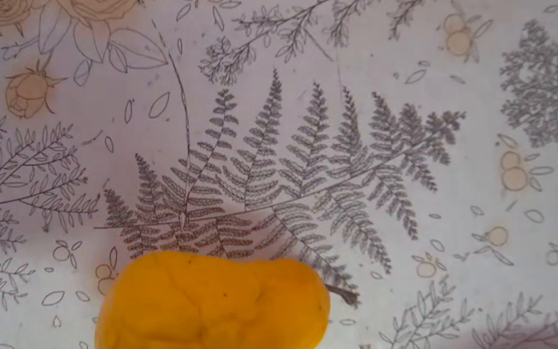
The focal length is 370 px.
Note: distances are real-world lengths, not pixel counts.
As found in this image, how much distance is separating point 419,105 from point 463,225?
0.05 m

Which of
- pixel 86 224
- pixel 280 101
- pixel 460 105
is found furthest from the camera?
pixel 460 105

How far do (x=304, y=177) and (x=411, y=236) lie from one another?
52 millimetres

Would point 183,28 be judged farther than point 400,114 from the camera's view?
No

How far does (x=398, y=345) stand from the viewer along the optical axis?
176 millimetres

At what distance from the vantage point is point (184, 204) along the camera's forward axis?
0.15 m

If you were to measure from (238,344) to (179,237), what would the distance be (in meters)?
0.06

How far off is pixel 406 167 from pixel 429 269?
0.141ft

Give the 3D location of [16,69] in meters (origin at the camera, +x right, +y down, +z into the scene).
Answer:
(-0.107, -0.041, 0.133)

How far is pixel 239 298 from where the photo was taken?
108 millimetres

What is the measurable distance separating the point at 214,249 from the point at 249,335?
5.6 centimetres

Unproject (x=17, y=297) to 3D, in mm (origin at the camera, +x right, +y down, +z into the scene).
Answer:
(-110, 49, 132)

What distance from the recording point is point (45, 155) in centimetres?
13.6

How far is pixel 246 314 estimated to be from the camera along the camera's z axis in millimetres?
106

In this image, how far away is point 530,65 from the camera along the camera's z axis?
0.622ft

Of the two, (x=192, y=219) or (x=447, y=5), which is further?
(x=447, y=5)

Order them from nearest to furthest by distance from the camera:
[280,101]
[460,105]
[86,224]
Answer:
[86,224] < [280,101] < [460,105]

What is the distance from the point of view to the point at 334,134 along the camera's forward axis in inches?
6.61

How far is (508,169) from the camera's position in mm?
188

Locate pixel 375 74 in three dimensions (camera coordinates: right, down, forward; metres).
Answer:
(0.037, -0.038, 0.172)

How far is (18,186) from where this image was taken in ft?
0.43

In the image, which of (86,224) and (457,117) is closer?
(86,224)
